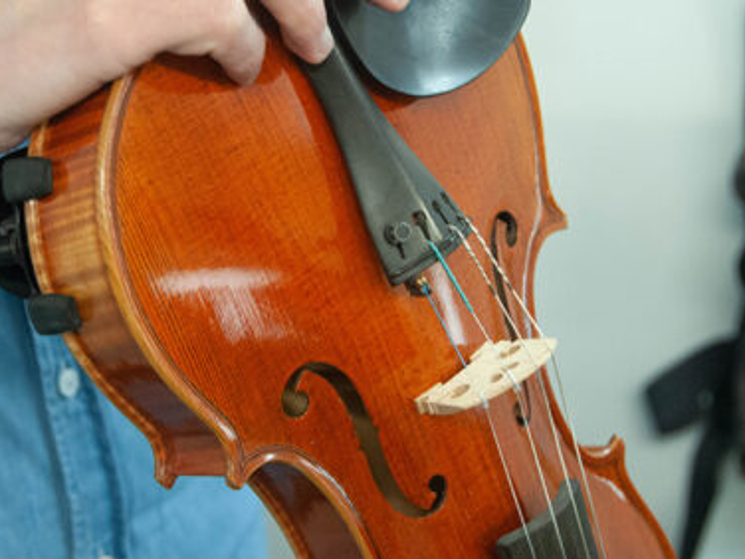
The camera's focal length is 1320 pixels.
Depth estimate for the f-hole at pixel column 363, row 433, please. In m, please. 0.35m
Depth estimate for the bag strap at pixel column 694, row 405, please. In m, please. 0.73m
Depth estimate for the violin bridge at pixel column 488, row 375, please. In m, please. 0.37m
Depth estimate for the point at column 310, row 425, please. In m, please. 0.34m
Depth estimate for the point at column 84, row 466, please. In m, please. 0.41m
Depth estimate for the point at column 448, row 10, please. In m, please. 0.37m
